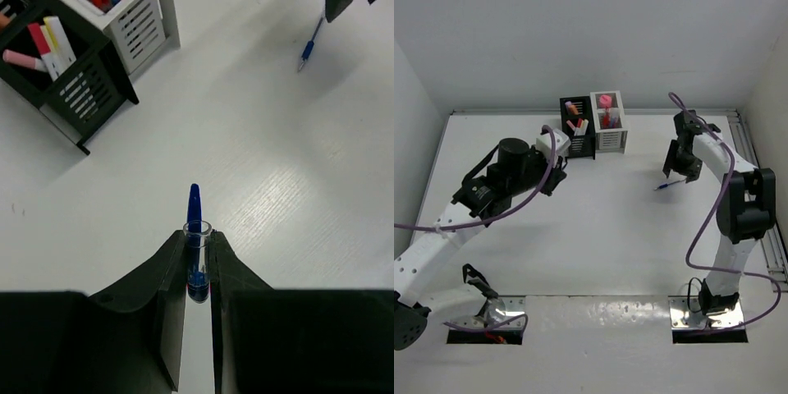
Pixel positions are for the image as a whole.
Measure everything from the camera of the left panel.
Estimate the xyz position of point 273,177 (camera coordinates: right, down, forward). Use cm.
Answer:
(10.3, -2.7, 42.8)

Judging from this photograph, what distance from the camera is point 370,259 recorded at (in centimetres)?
39.3

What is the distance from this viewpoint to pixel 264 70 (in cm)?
46.8

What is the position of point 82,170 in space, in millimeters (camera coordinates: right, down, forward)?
(-157, -37, 450)

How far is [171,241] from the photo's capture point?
127 mm

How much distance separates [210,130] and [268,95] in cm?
10.0

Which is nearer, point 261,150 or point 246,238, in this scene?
point 246,238

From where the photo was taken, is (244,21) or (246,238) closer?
(246,238)

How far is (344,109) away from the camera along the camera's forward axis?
44.5cm

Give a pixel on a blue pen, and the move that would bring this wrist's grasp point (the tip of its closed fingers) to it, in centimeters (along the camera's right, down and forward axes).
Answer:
(194, 204), offset (-0.1, -1.5, -1.5)

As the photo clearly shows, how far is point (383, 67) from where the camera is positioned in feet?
1.497

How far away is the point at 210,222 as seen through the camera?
0.419 m

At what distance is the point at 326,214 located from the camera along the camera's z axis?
41.0 cm

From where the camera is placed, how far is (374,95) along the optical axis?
0.447 meters

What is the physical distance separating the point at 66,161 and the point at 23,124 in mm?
90

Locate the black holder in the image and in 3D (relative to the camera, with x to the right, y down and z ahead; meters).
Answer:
(97, 91), at (-0.120, -0.128, 0.396)

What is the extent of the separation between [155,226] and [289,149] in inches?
8.19

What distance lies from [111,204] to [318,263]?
0.914 feet
